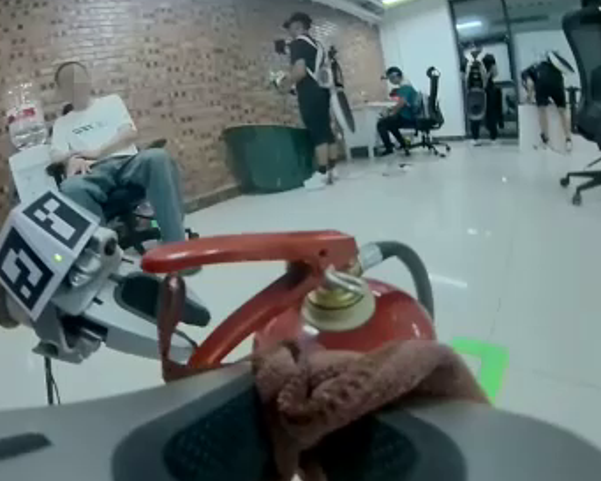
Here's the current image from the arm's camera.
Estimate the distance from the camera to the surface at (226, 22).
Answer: The camera is 7.3 feet from the surface at (226, 22).
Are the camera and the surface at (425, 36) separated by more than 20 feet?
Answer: no
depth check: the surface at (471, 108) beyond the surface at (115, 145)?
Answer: yes
